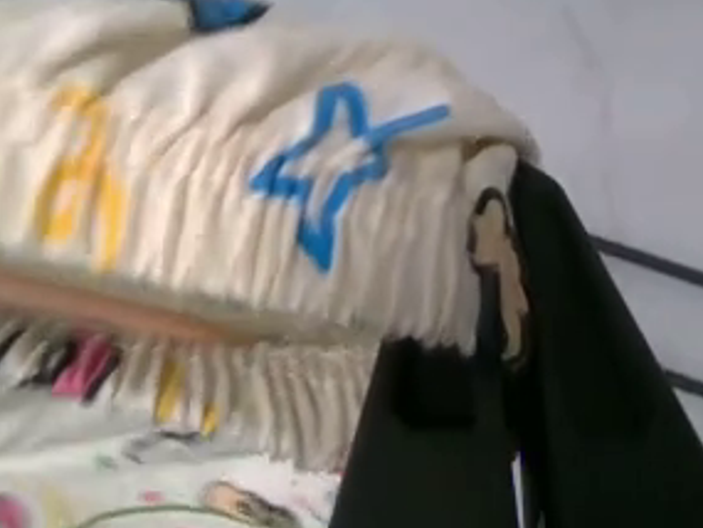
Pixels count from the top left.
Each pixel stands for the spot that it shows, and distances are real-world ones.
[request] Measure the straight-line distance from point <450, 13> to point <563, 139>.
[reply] 27.9cm
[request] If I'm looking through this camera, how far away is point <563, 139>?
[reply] 109.3cm
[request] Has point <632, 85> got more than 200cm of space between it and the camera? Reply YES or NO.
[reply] NO
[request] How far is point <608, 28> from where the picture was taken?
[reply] 114.8cm
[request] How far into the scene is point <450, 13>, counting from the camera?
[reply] 120.2cm
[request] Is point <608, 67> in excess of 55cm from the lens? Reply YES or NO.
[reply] YES
